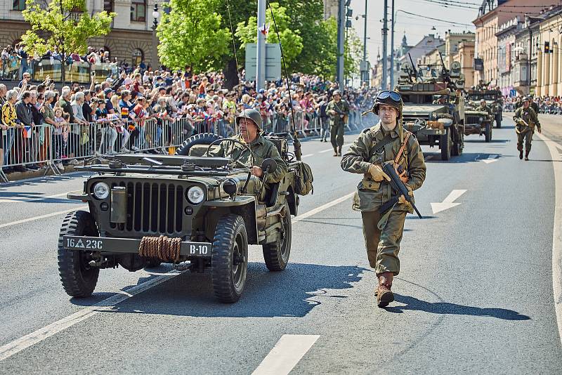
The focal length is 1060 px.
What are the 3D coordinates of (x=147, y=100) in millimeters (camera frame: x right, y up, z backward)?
(-3261, 2125, -26000)

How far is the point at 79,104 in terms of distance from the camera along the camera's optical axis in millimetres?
22656

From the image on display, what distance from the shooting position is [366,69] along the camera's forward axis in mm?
72250

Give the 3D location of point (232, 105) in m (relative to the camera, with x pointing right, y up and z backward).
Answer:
(-1.44, 2.42, -31.39)

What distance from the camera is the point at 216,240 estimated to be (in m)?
8.09

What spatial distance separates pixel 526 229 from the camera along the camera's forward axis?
45.1 feet

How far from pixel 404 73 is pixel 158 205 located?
25236 mm

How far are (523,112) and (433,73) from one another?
5.95 m

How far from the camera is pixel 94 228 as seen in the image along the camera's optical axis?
28.4 feet

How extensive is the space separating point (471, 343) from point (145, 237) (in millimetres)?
2571

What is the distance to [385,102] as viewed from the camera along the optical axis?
846cm

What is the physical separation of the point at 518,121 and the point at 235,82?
28.6 metres

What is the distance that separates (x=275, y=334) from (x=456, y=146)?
914 inches

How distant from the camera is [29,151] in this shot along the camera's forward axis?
20.5 metres

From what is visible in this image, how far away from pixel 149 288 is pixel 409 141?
250 centimetres

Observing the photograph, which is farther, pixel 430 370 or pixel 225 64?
pixel 225 64

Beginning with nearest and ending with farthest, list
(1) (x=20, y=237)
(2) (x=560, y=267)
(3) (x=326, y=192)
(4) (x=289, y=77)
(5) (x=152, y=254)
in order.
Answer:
(5) (x=152, y=254)
(2) (x=560, y=267)
(1) (x=20, y=237)
(3) (x=326, y=192)
(4) (x=289, y=77)

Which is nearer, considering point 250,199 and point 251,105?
point 250,199

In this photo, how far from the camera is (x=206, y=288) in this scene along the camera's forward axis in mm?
9000

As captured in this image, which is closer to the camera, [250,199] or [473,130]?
[250,199]

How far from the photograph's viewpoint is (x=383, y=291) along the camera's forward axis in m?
8.26

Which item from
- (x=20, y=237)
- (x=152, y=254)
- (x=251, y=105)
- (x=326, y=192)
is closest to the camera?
(x=152, y=254)

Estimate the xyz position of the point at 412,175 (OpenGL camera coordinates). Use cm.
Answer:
(107, 10, -869)
